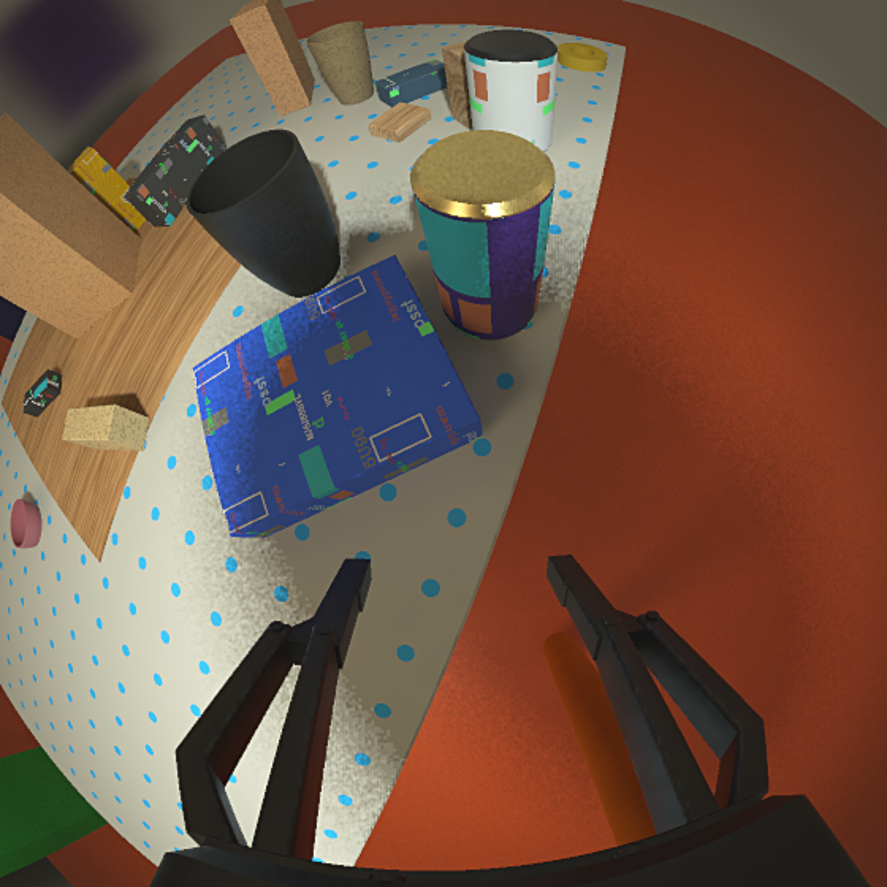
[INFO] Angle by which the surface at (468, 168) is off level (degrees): 0°
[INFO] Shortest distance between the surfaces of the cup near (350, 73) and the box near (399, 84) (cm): 1.5 cm
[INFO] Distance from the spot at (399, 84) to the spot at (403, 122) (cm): 7.1 cm
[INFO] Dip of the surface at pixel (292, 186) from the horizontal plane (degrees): 90°
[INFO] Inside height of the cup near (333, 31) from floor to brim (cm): 9.6 cm
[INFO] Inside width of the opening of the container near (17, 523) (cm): 5.4 cm
